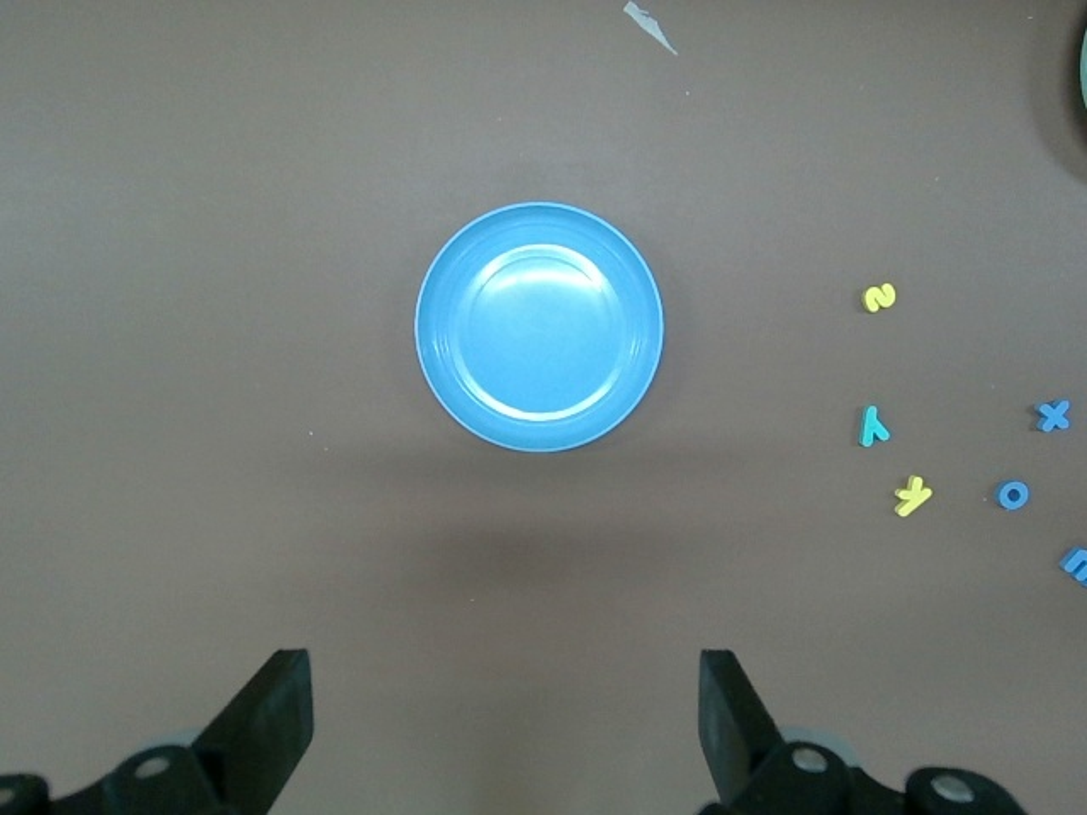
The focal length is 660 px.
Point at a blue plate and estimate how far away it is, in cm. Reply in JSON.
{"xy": [537, 313], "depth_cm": 53.8}
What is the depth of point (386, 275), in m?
0.540
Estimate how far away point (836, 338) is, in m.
0.548
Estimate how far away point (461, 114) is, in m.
0.521
